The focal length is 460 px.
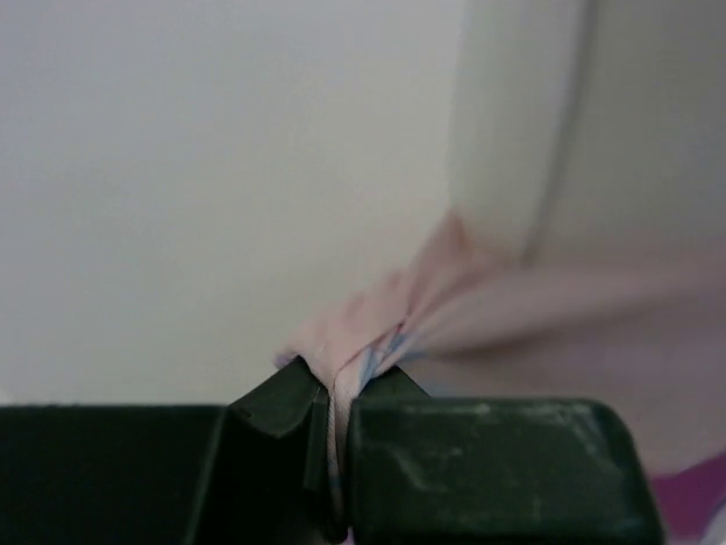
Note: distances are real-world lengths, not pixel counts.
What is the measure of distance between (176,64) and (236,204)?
5.17 inches

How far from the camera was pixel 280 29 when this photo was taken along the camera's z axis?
15.36 inches

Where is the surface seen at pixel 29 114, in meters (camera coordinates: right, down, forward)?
(-0.295, -0.140, 0.402)

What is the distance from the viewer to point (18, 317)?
1.668 ft

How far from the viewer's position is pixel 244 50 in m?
0.39

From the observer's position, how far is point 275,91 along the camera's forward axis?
1.337 feet

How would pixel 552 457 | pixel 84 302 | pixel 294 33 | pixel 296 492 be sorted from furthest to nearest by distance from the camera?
pixel 84 302 → pixel 294 33 → pixel 296 492 → pixel 552 457

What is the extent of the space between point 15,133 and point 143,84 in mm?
128

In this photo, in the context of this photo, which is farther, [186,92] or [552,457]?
[186,92]

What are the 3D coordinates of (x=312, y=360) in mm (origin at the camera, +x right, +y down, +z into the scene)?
(-12, 21, 106)

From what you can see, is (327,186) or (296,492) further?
(327,186)

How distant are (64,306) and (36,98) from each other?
0.725ft

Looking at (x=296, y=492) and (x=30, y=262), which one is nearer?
(x=296, y=492)

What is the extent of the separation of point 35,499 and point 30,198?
51.5 centimetres

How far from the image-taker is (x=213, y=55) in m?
0.39

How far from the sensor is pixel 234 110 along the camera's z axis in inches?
16.15

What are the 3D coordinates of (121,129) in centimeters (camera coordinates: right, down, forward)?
(-21.8, -12.9, 41.1)

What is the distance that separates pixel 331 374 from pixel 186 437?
65 mm

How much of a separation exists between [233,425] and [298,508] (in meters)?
0.03

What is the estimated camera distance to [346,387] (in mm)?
90

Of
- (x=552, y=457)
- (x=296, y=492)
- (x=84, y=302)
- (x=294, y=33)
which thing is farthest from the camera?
(x=84, y=302)

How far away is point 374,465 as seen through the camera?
0.104 ft

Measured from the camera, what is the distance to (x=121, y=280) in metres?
0.48
